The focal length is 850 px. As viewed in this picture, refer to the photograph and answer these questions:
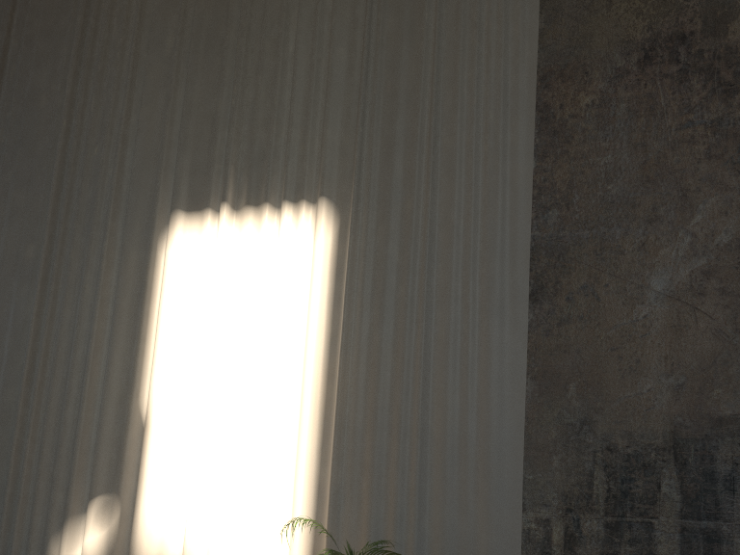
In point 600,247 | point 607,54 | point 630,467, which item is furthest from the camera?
point 607,54

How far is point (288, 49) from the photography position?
8.83 metres

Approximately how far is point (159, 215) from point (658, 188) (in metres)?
4.72

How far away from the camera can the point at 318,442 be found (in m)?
7.32

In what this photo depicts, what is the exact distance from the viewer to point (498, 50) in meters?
7.97

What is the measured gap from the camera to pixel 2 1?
1053 centimetres

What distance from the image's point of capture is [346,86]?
27.7ft

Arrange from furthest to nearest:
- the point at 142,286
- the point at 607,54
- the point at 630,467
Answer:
the point at 142,286 > the point at 607,54 > the point at 630,467

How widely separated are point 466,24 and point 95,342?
4.66 metres

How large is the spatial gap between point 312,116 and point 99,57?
9.29 ft

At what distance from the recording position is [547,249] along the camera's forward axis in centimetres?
737

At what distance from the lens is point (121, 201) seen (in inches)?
353

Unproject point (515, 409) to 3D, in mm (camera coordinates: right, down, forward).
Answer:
(1186, 1074, 6847)

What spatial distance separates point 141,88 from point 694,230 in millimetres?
5821

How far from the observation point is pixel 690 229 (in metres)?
7.03

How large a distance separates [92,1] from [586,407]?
707 cm

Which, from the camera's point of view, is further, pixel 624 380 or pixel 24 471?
pixel 24 471

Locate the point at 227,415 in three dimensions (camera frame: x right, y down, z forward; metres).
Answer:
(-1.31, 1.27, 7.68)

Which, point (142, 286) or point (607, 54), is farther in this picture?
point (142, 286)

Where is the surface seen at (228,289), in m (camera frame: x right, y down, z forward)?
(-1.36, 0.12, 8.17)

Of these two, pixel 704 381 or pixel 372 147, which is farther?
pixel 372 147

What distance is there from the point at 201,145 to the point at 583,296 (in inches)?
162

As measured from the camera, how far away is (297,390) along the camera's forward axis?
7.56 m
